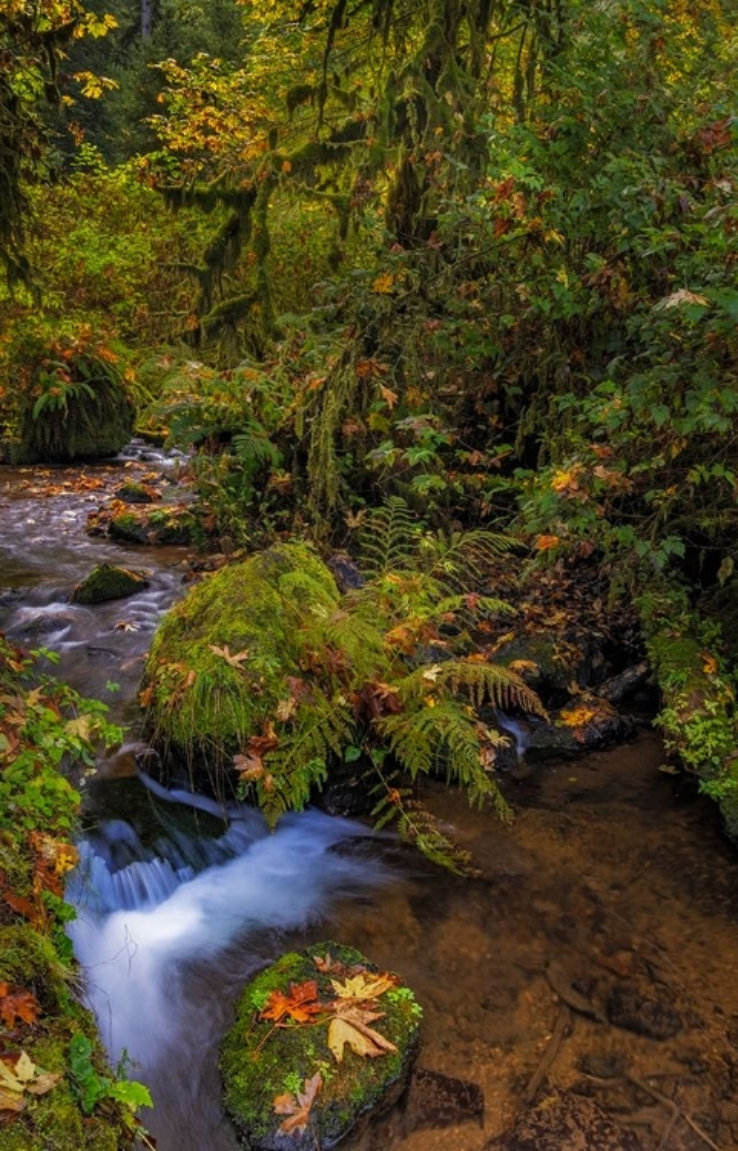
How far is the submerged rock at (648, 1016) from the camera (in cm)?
355.5
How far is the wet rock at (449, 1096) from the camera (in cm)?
311.5
